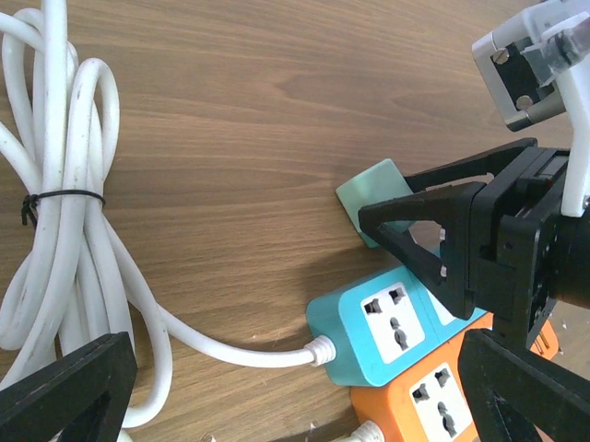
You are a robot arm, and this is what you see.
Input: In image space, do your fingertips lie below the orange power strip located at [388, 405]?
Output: No.
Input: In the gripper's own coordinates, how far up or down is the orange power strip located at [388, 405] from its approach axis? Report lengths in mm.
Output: Move 81 mm down.
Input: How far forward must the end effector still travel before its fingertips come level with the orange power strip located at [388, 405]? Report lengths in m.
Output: 0.048 m in the pointing direction.
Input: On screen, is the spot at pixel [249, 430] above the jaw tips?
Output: No.
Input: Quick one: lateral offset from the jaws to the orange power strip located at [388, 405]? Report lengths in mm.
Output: I'd say 45 mm to the right.
